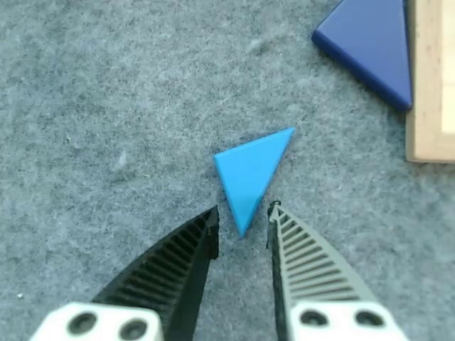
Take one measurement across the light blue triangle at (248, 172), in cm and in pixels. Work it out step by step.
Actual span ~ 2.4 cm
Endpoints: (214, 157), (268, 182)
Span in pixels = sqrt((268 - 214)**2 + (182 - 157)**2) = 60 px
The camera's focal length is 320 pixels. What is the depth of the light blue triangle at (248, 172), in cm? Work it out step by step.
Distance = focal length * actual span / span in pixels = 320 * 2.4 / 60 = 12.8 cm
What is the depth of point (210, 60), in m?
0.141
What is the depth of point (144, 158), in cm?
14.2
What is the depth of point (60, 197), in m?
0.147
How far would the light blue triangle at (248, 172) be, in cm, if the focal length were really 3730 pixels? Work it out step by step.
Distance = focal length * actual span / span in pixels = 3730 * 2.4 / 60 = 149.2 cm
